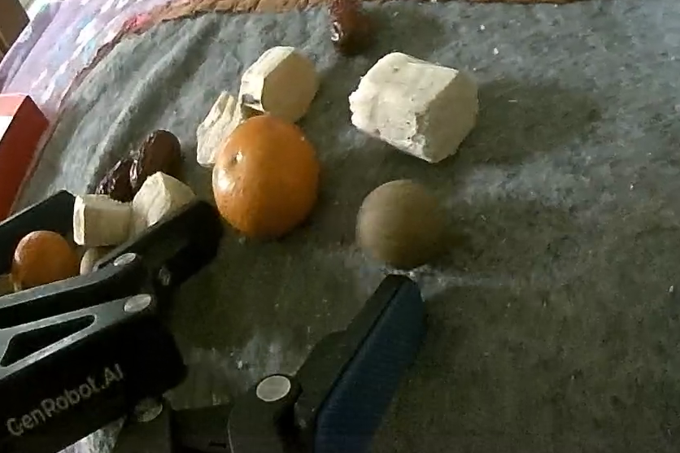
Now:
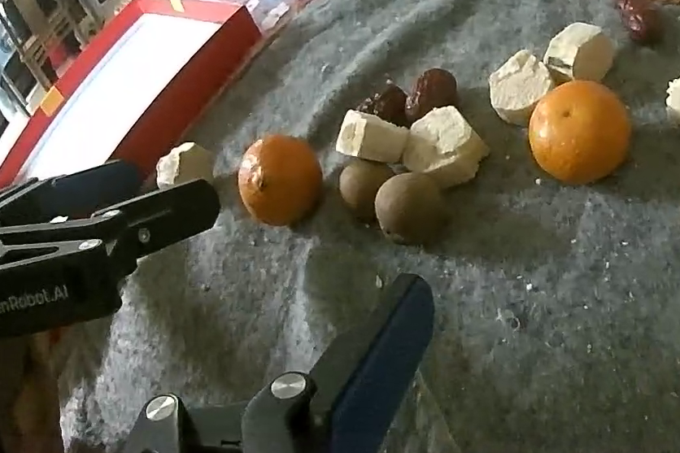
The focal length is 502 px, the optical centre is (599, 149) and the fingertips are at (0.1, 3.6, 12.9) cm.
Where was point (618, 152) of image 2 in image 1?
[300, 193]
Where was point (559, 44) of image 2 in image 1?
[249, 77]
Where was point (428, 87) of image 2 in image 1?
[147, 154]
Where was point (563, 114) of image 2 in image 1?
[231, 161]
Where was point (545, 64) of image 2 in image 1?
[240, 104]
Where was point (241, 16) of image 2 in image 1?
[27, 106]
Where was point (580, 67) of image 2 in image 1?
[271, 99]
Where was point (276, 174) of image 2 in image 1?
[34, 273]
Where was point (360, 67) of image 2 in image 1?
[109, 142]
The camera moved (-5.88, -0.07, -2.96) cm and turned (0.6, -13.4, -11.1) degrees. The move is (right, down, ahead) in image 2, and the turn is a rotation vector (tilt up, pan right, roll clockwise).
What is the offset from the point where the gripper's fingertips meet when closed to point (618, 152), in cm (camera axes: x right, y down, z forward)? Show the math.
Match in image 1: (300, 193)
Lens distortion: too large to triangulate
Depth by eye ≈ 16.0 cm
Right of the camera = (x - centre x) * depth / focal length = (618 - 599) * 16.0 / 502 = 0.6 cm
Down from the camera = (y - centre y) * depth / focal length = (152 - 149) * 16.0 / 502 = 0.1 cm
Offset = (right, down, depth) - fingertips = (0.6, 0.1, 16.0) - (0.1, 3.6, 12.9) = (0.5, -3.5, 3.1) cm
Between the fingers? no
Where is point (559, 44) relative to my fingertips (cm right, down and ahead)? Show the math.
Match in image 1: (249, 77)
Lens distortion: too large to triangulate
Depth by eye ≈ 18.7 cm
Right of the camera = (x - centre x) * depth / focal length = (559 - 599) * 18.7 / 502 = -1.5 cm
Down from the camera = (y - centre y) * depth / focal length = (44 - 149) * 18.7 / 502 = -3.9 cm
Offset = (right, down, depth) - fingertips = (-1.5, -3.9, 18.7) - (0.1, 3.6, 12.9) = (-1.6, -7.5, 5.8) cm
Between the fingers? no
